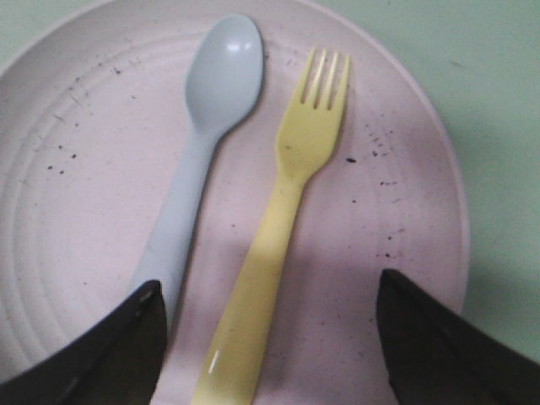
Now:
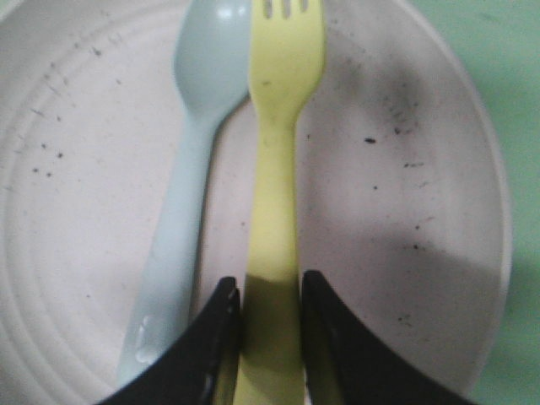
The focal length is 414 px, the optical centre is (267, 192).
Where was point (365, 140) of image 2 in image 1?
[347, 159]
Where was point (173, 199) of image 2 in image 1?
[172, 199]
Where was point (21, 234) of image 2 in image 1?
[30, 223]
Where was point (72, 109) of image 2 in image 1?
[90, 117]
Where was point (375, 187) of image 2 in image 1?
[354, 201]
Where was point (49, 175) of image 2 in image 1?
[62, 172]
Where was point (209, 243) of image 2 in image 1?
[201, 242]
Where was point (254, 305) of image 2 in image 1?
moved
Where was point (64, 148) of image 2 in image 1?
[78, 150]
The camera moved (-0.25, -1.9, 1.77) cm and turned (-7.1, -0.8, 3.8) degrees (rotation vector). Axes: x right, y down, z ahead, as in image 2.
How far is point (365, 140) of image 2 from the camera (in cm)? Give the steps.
Match in image 1: (347, 159)
Lens distortion: small
With the camera's turn undone = (347, 159) rotated by (7.1, 0.8, -3.8) degrees = (350, 101)
Parallax in y = 101 − 140 = -39 px
Pixels from centre = 101 − 192 = -91 px
Depth = (focal length × move down − pixels from centre × move ahead) / parallax = (414 × (-1.9) − (-91) × 1.77) / (-39) = (-786.6 − (-161.07)) / (-39) = -625.53 / (-39) = 16.0 cm
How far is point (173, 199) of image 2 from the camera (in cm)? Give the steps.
Match in image 1: (172, 199)
Lens distortion: small
With the camera's turn undone = (172, 199) rotated by (7.1, 0.8, -3.8) degrees = (177, 154)
Parallax in y = 154 − 199 = -45 px
Pixels from centre = 154 − 192 = -38 px
Depth = (focal length × move down − pixels from centre × move ahead) / parallax = (414 × (-1.9) − (-38) × 1.77) / (-45) = (-786.6 − (-67.26)) / (-45) = -719.34 / (-45) = 16.0 cm
